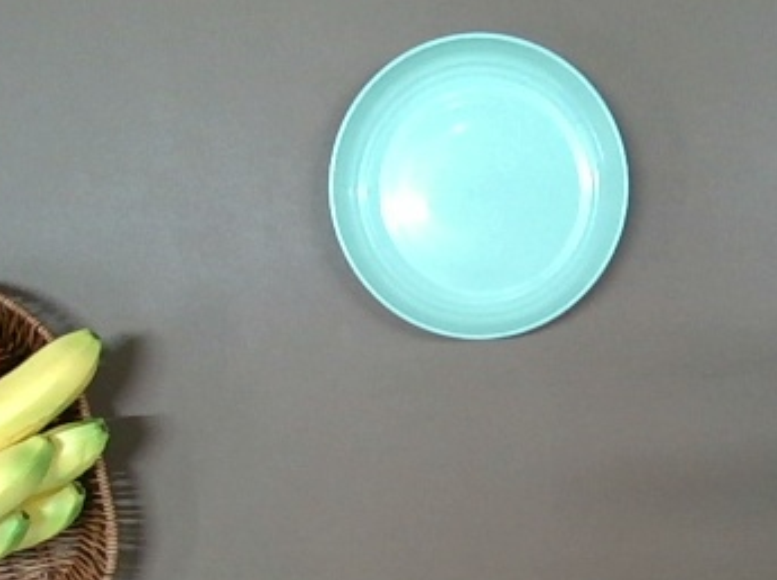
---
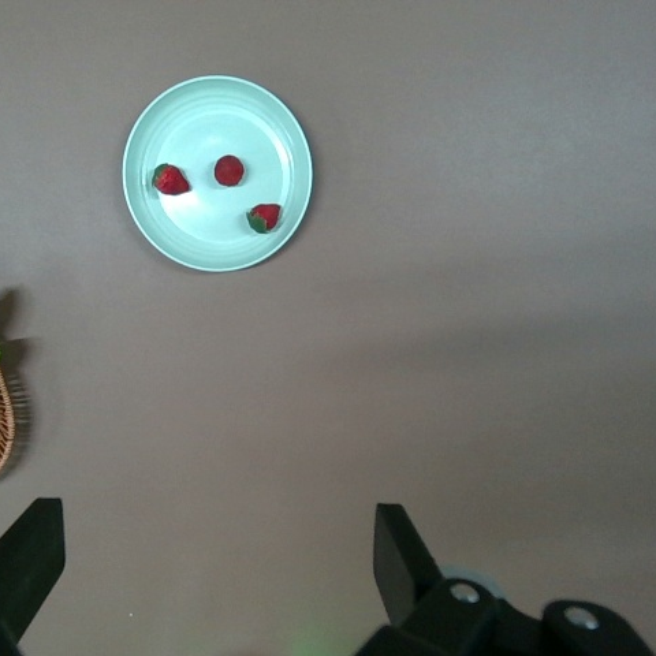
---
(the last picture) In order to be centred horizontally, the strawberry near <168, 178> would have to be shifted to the right.
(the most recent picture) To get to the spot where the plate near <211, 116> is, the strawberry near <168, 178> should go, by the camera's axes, 4.3 cm right, 6.9 cm up and 1.2 cm forward.
